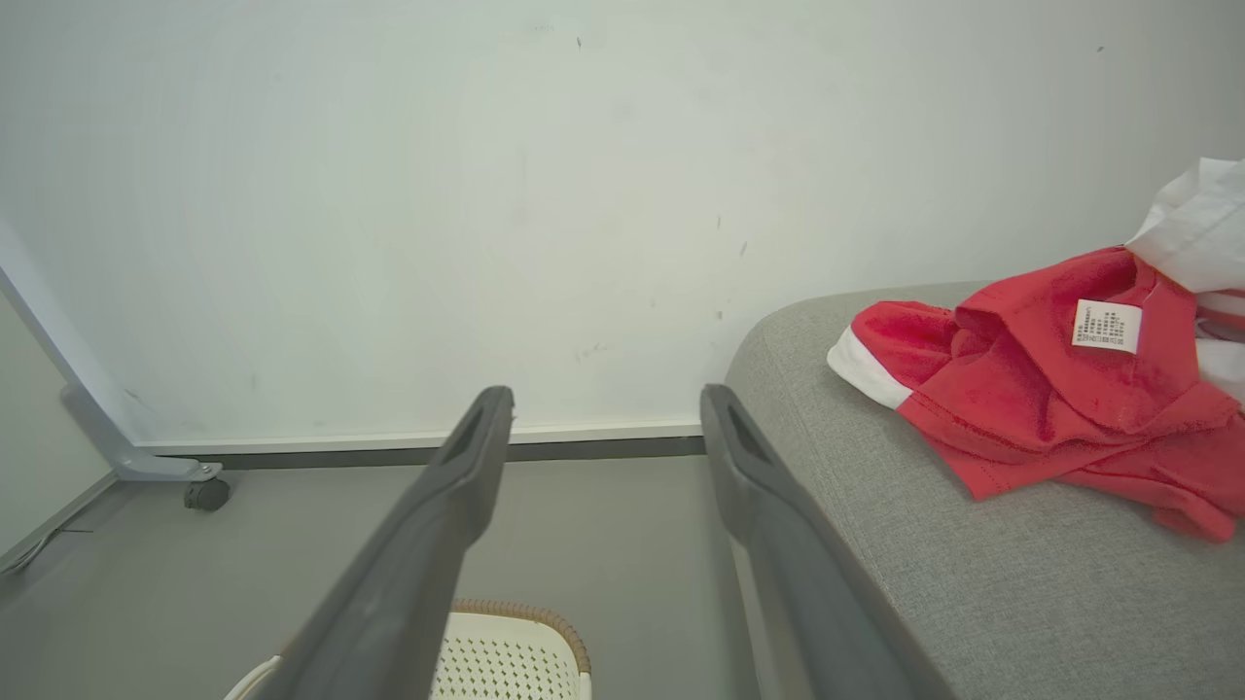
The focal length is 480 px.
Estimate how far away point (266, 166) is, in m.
0.597
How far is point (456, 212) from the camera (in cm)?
61.0
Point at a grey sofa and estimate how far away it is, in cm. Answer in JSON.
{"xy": [973, 583], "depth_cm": 21.9}
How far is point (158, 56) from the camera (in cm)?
53.4
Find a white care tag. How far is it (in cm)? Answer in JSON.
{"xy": [1106, 325], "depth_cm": 23.8}
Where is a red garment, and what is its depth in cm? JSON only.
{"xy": [1031, 408], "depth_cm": 24.2}
